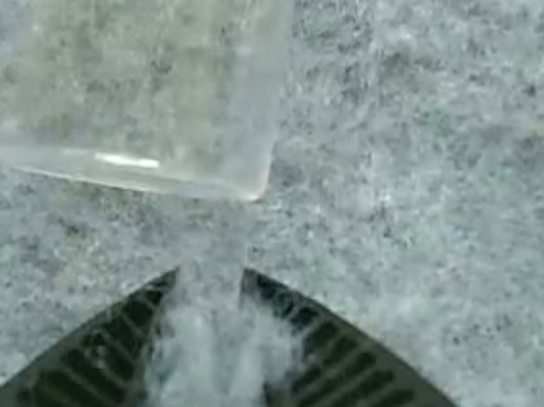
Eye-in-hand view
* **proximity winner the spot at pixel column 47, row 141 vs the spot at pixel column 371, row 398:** the spot at pixel column 371, row 398
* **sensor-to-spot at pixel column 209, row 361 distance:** 12 centimetres
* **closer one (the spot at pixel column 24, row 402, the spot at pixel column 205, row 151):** the spot at pixel column 24, row 402
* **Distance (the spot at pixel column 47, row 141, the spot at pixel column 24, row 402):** 5 centimetres
